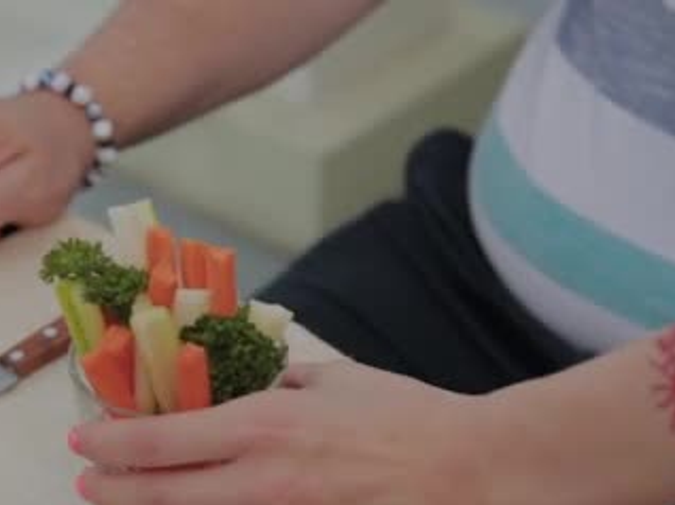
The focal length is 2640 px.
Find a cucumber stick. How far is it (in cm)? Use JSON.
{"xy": [158, 353], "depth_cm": 137.2}
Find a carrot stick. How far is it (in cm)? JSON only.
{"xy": [113, 368], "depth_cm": 138.4}
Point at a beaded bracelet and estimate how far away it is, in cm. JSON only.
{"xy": [88, 107], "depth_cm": 175.2}
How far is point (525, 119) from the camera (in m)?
1.801
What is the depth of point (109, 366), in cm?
138.1
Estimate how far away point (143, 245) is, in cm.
142.6
